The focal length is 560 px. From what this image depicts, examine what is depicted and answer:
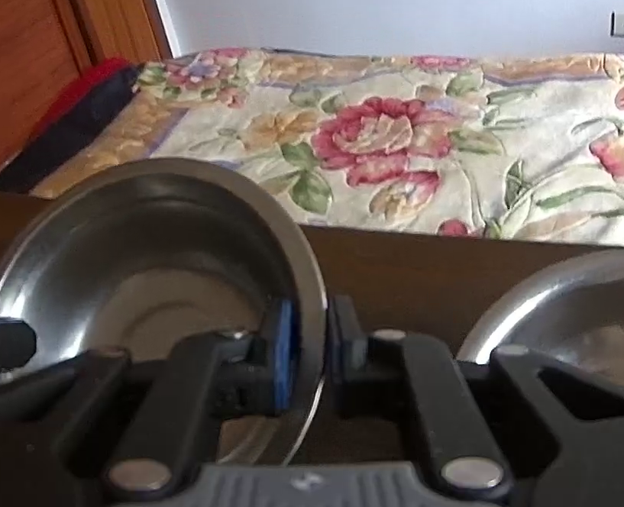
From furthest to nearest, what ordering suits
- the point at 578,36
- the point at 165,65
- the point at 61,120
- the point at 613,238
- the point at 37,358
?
the point at 578,36
the point at 165,65
the point at 61,120
the point at 613,238
the point at 37,358

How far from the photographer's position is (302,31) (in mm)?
2016

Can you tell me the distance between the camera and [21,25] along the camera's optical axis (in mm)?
1004

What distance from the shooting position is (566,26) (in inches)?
63.94

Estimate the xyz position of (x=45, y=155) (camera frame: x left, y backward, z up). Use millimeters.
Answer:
(526, -1010, 180)

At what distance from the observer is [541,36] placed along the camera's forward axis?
168.7 centimetres

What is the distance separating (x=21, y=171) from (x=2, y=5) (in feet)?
1.16

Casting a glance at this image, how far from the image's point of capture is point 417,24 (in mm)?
1834

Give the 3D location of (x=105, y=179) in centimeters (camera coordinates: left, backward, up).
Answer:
(6.5, -16.8, 2.2)

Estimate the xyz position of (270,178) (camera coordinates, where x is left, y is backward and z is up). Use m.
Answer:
(0.071, -0.966, 0.129)

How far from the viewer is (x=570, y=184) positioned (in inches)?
31.71

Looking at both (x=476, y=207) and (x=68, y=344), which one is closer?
(x=68, y=344)

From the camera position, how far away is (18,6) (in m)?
0.98

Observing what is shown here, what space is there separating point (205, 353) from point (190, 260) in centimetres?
8.6

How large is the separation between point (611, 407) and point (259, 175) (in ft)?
3.03

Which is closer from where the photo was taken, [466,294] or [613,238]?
[466,294]

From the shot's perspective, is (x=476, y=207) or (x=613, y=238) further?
(x=476, y=207)

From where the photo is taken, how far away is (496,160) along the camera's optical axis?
35.09 inches

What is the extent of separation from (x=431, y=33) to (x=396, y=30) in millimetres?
129

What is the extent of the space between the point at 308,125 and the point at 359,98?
0.13 metres

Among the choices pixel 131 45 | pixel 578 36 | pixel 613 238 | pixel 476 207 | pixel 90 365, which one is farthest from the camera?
pixel 131 45

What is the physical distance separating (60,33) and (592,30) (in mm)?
1602

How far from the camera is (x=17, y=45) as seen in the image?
3.308ft
